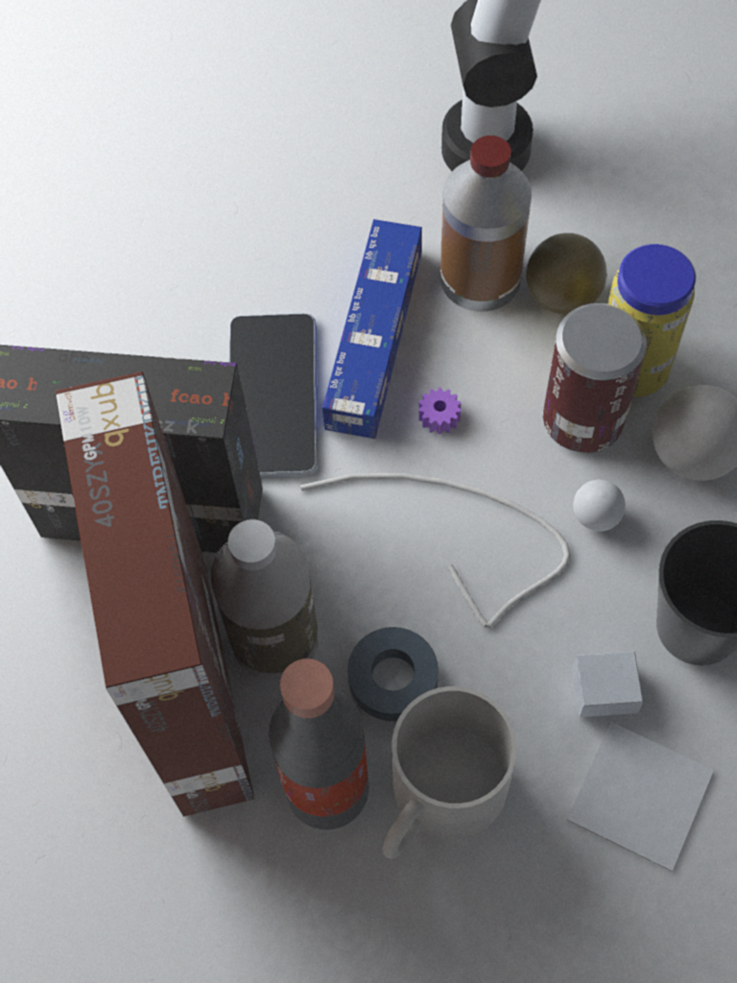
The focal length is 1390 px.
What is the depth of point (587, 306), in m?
1.032
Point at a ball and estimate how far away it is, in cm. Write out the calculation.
Location: (566, 273)
Edge pixels: (529, 287), (603, 256)
Span in the image = √((603 − 529)² + (287 − 256)²) = 80 px
Real span ≈ 6.5 cm
Distance from the camera = focal length × real span ÷ span in the image = 1390 × 6.5 ÷ 80 = 112.9 cm
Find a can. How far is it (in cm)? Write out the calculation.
Location: (593, 376)
Edge pixels: (549, 370), (634, 386)
Span in the image = √((634 − 549)² + (386 − 370)²) = 86 px
Real span ≈ 6.4 cm
Distance from the camera = focal length × real span ÷ span in the image = 1390 × 6.4 ÷ 86 = 103.4 cm
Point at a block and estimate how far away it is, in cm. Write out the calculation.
Location: (606, 683)
Edge pixels: (575, 686), (639, 681)
Span in the image = √((639 − 575)² + (686 − 681)²) = 64 px
Real span ≈ 4.6 cm
Distance from the camera = focal length × real span ÷ span in the image = 1390 × 4.6 ÷ 64 = 99.9 cm
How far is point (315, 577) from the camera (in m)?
1.073
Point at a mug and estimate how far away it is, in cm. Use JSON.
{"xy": [449, 766], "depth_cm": 100.0}
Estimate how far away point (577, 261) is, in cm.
112.0
